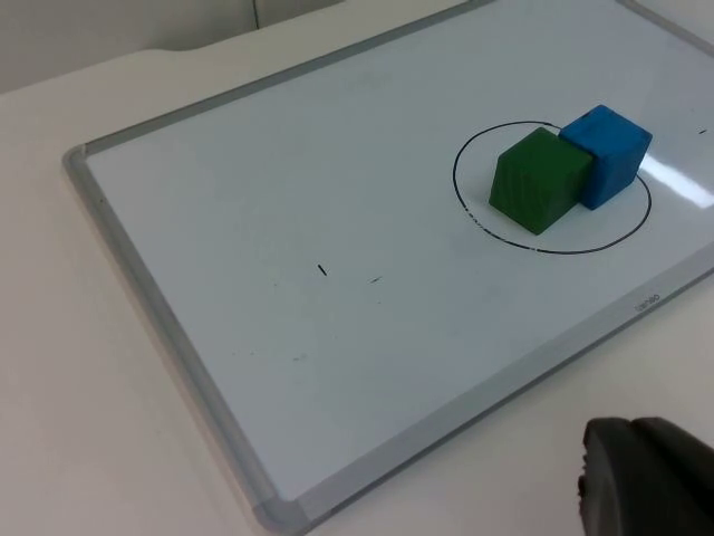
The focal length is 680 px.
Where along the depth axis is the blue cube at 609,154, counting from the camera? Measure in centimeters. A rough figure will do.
50 centimeters
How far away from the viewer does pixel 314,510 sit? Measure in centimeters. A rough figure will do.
38 centimeters
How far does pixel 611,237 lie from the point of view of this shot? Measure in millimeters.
514 millimeters
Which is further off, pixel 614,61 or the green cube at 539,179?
Pixel 614,61
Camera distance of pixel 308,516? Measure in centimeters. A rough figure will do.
38 centimeters
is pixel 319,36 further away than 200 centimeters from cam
No
